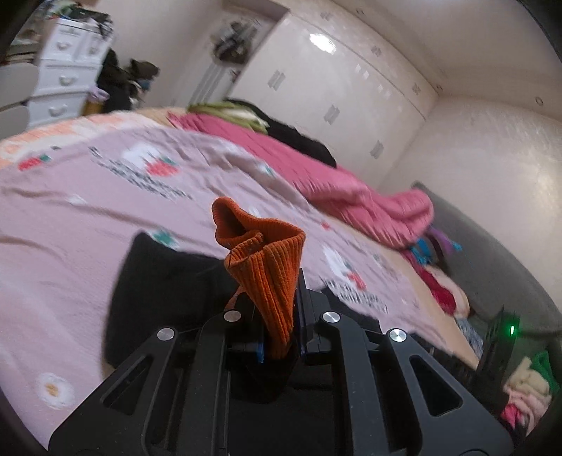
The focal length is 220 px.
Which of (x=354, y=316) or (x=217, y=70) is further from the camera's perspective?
(x=217, y=70)

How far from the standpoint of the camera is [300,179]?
84.4 centimetres

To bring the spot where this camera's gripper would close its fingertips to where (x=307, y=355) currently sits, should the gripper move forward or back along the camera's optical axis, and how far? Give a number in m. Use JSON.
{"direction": "back", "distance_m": 0.065}

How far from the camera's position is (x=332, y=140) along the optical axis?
257.7 centimetres

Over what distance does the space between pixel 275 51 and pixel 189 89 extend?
1417 millimetres

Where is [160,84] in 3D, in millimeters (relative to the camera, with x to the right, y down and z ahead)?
(-1640, -1893, 2155)

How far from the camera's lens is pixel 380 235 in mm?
1171

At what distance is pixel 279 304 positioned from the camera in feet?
0.268

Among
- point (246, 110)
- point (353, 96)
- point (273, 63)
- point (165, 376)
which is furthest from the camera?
point (353, 96)

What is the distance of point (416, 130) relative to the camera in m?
2.498

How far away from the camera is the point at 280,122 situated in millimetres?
1126

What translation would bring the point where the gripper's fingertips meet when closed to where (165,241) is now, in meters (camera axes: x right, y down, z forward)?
(-0.170, -0.008, 0.157)

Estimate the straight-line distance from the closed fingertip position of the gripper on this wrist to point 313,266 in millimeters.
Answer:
388

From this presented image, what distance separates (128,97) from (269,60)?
166.7cm

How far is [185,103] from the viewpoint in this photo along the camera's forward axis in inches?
103.54

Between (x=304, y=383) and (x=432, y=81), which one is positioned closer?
(x=304, y=383)

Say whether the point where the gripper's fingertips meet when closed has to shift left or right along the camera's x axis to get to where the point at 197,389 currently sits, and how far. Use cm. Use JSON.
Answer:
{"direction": "left", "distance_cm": 2.3}

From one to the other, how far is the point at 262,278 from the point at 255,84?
106.02 inches

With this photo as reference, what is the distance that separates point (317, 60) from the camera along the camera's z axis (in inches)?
80.17

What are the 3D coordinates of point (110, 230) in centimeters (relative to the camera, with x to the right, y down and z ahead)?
(-23.2, 1.0, 22.8)

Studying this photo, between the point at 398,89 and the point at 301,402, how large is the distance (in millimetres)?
3275

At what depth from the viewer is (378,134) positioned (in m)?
2.535

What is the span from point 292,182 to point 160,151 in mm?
491

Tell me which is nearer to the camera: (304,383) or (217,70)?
(304,383)

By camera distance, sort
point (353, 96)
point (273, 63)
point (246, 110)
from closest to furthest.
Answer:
point (246, 110)
point (273, 63)
point (353, 96)

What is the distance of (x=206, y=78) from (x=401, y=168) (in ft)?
10.104

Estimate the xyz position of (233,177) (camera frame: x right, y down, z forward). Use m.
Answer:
(-0.135, -0.130, 0.595)
